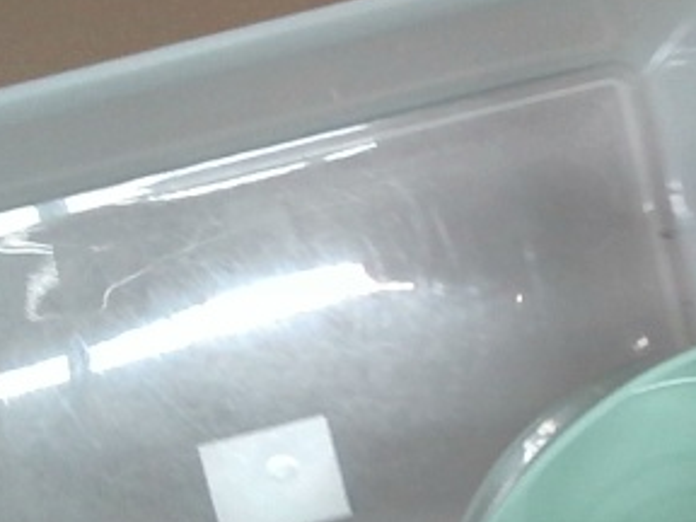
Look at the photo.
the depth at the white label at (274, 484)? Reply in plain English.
The camera is separated from the white label at (274, 484) by 325 mm.
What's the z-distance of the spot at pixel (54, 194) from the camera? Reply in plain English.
The depth of the spot at pixel (54, 194) is 331 mm.
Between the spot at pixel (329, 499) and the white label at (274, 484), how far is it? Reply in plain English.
The white label at (274, 484) and the spot at pixel (329, 499) are 20 mm apart.
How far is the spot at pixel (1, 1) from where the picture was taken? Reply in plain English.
From the lens, the spot at pixel (1, 1) is about 339 mm away.
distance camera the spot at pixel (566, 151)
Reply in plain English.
The spot at pixel (566, 151) is at a depth of 313 mm.
